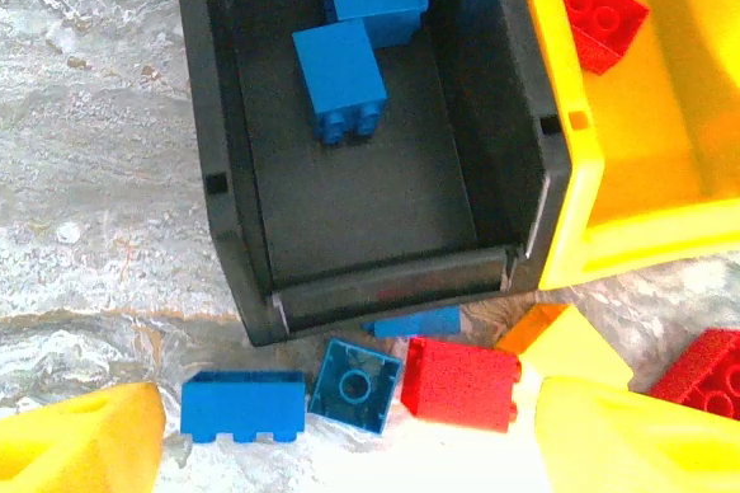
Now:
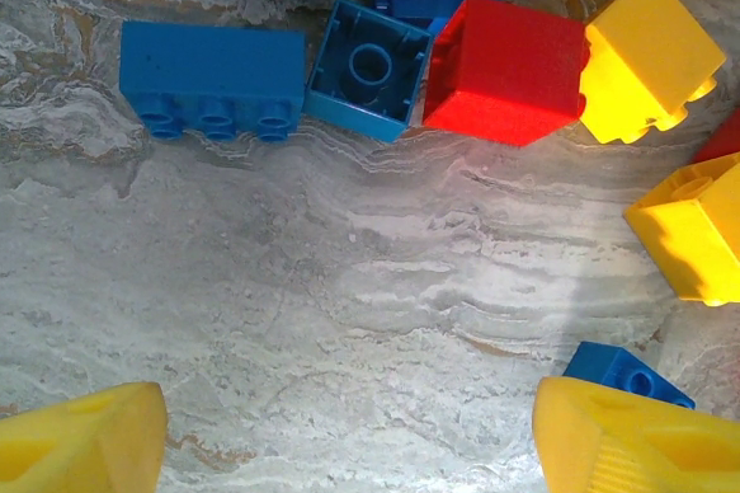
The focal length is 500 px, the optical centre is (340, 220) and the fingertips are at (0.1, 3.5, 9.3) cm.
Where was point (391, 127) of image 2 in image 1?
[369, 434]
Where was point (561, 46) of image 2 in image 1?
[497, 374]
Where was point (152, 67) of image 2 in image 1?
[203, 417]
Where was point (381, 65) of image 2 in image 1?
[363, 386]
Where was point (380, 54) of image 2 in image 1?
[362, 377]
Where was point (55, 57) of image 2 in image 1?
[135, 364]
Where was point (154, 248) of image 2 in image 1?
out of view
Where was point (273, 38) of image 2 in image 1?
[282, 392]
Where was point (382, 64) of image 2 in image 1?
[364, 385]
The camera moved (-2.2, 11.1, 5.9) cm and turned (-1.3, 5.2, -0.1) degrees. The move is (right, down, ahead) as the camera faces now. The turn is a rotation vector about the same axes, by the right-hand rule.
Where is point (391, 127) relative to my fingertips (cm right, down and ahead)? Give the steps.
In image 1: (369, 434)
Lens distortion: small
Without the rotation = (369, 434) rotated by (1.3, -5.2, 0.1) degrees = (323, 420)
Parallax in y = 420 - 127 = 293 px
Pixels from centre = 420 - 220 = 200 px
Depth = (focal length × move down - pixels from centre × move ahead) / parallax = (500 × 11.1 - 200 × 5.9) / 293 = (5550 - 1180) / 293 = 4370 / 293 = 14.9 cm
Right of the camera = (x - centre x) × depth / focal length = (391 - 340) × 14.9 / 500 = 1.5 cm
Down from the camera = (y - centre y) × depth / focal length = (127 - 220) × 14.9 / 500 = -2.8 cm
Offset = (right, down, depth) - fingertips = (1.5, -2.8, 14.9) - (0.1, 3.5, 9.3) = (1.4, -6.3, 5.6) cm
Would closing now pinch that exact spot? no
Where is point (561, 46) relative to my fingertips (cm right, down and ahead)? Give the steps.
In image 1: (497, 374)
Lens distortion: small
Without the rotation = (497, 374) rotated by (1.3, -5.2, 0.1) degrees = (447, 358)
Parallax in y = 358 - 46 = 312 px
Pixels from centre = 358 - 220 = 138 px
Depth = (focal length × move down - pixels from centre × move ahead) / parallax = (500 × 11.1 - 138 × 5.9) / 312 = (5550 - 814.2) / 312 = 4735.8 / 312 = 15.2 cm
Right of the camera = (x - centre x) × depth / focal length = (561 - 340) × 15.2 / 500 = 6.7 cm
Down from the camera = (y - centre y) × depth / focal length = (46 - 220) × 15.2 / 500 = -5.3 cm
Offset = (right, down, depth) - fingertips = (6.7, -5.3, 15.2) - (0.1, 3.5, 9.3) = (6.6, -8.8, 5.9) cm
Would closing now pinch that exact spot? no
